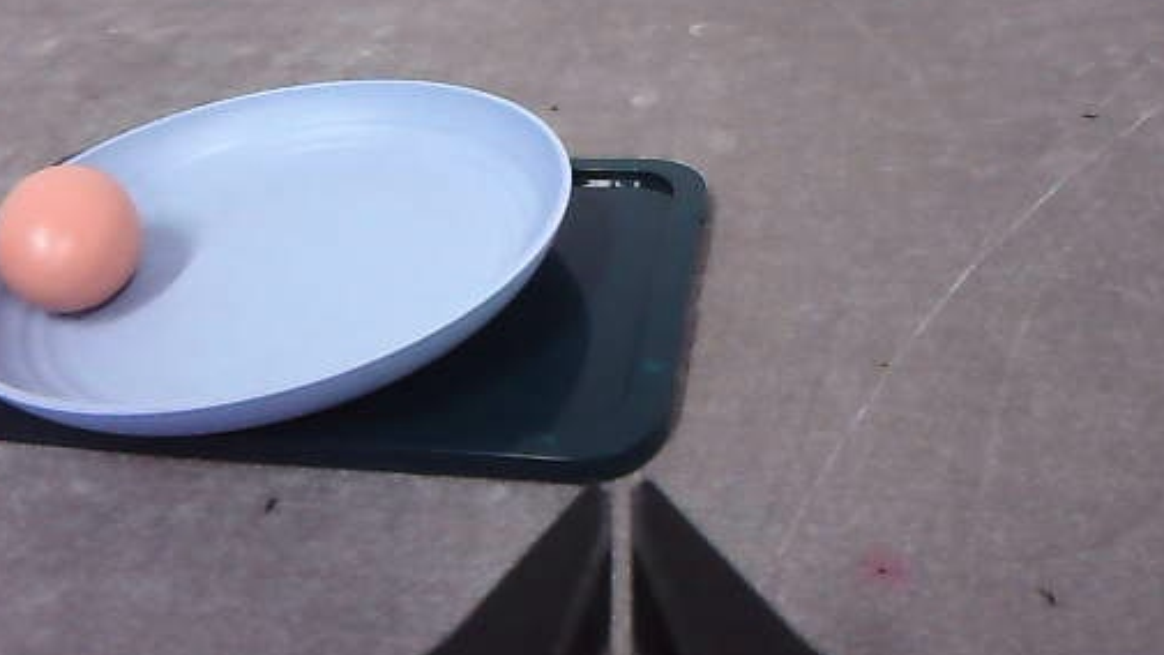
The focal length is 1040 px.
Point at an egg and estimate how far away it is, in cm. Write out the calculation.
Location: (70, 238)
Endpoints: (66, 164), (66, 314)
Apparent size = 314 - 164 = 150 px
Actual size ≈ 5.0 cm
Distance from the camera = focal length * actual size / apparent size = 1040 * 5.0 / 150 = 34.7 cm
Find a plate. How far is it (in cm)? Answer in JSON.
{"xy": [346, 254], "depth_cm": 35.8}
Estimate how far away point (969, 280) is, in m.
0.344
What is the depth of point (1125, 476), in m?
0.271
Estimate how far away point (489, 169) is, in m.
0.383
